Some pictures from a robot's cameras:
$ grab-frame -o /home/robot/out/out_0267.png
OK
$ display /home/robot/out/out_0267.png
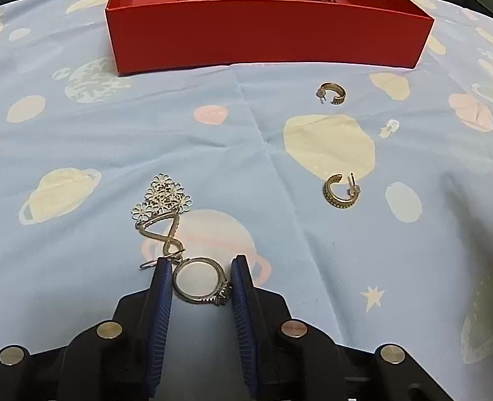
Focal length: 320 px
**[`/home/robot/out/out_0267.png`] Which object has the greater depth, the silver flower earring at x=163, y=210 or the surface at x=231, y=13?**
the surface at x=231, y=13

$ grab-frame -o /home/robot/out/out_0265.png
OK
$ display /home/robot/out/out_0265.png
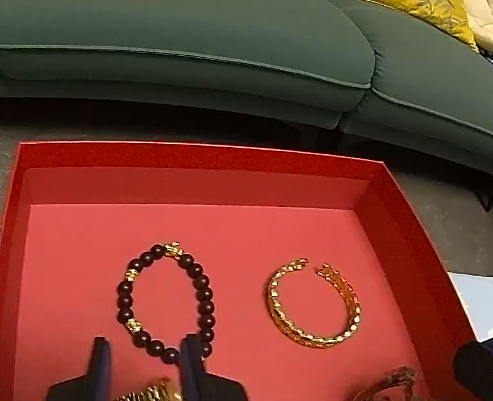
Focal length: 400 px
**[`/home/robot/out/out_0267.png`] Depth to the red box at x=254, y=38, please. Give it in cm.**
19.4 centimetres

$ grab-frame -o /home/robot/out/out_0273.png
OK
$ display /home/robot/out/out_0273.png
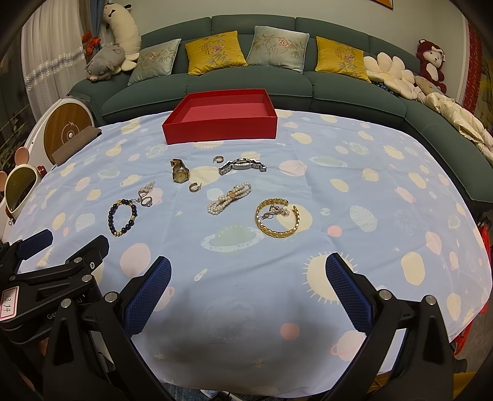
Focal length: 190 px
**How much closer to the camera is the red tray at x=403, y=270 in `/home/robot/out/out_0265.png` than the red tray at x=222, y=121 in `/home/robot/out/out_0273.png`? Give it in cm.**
9.8 centimetres

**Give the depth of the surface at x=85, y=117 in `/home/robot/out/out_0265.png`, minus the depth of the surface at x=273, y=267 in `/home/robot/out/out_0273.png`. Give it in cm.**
71.8 centimetres

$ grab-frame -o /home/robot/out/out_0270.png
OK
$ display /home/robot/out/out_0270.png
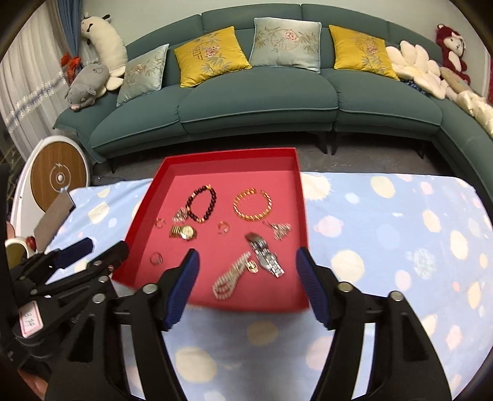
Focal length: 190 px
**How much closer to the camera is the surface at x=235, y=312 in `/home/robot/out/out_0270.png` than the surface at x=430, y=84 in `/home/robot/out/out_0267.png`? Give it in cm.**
3.0 centimetres

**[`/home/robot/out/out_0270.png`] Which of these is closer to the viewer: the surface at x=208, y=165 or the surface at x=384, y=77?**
the surface at x=208, y=165

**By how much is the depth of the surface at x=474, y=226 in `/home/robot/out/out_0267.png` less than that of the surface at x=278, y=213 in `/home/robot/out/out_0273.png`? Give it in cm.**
9.6 centimetres

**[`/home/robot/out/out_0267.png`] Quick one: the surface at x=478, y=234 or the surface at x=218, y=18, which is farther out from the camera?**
the surface at x=218, y=18

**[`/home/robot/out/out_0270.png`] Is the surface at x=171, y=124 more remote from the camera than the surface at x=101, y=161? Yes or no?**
no

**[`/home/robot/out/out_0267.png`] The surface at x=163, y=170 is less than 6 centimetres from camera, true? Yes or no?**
no

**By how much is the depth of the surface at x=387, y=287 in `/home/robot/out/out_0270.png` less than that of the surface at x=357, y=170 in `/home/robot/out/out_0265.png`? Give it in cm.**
9.9 centimetres

